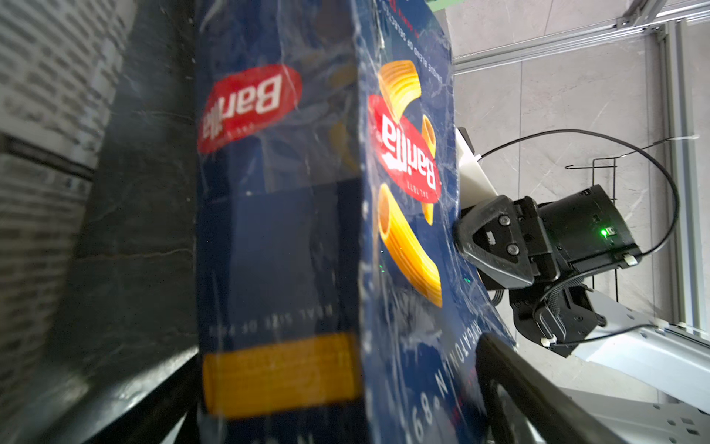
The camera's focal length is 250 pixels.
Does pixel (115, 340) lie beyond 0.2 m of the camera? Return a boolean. false
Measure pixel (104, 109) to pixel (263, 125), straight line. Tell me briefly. Just about 0.060 m.
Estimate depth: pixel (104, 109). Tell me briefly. About 0.079 m.
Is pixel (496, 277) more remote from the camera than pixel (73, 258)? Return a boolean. true
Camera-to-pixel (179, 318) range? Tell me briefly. Maybe 0.100 m.
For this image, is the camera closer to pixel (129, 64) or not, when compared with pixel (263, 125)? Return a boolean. false
